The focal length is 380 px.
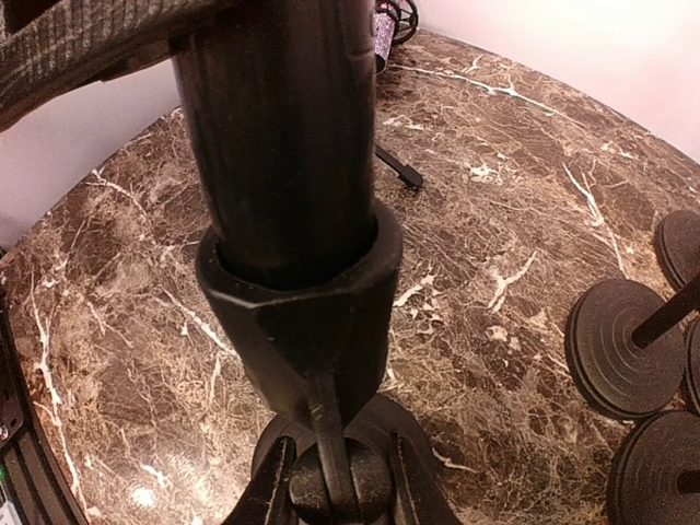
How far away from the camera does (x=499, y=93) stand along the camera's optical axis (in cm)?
39.8

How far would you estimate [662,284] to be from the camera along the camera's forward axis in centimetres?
24.5

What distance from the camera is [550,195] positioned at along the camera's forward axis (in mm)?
309

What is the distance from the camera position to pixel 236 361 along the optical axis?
0.26 metres

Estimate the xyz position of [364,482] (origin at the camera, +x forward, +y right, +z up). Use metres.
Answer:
(0.070, 0.005, -0.046)

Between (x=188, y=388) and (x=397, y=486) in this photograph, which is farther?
(x=188, y=388)

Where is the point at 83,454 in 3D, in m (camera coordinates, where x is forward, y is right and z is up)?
(0.228, -0.208, -0.155)

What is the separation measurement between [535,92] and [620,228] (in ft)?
0.71

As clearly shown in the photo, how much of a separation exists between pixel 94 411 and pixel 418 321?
0.893 feet

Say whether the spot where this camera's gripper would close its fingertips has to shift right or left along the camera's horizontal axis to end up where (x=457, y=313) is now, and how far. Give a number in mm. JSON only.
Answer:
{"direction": "right", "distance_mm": 85}

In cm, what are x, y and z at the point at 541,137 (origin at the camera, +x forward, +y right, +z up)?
(35.0, 21.9, 13.7)

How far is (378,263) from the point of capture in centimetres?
6.9

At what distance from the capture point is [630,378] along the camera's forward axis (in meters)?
0.20

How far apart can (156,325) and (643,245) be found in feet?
1.44

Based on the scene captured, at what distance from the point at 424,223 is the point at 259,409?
0.641 ft

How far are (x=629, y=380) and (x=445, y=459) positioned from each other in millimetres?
142

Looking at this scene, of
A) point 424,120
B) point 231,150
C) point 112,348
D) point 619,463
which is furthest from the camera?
point 424,120

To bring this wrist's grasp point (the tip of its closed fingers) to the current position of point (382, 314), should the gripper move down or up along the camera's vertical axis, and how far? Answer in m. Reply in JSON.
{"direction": "up", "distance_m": 0.042}

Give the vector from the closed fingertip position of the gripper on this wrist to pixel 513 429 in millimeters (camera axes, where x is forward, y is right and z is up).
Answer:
(119, 114, -58)

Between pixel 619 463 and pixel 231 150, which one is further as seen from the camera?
pixel 619 463

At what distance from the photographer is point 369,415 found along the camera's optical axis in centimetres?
21.5

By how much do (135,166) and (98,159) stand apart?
10.6 cm

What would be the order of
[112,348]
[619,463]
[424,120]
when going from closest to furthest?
1. [619,463]
2. [112,348]
3. [424,120]

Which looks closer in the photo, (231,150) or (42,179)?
(231,150)

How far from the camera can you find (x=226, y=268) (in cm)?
6.9

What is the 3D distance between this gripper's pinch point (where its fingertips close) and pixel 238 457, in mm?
168

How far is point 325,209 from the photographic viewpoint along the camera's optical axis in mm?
58
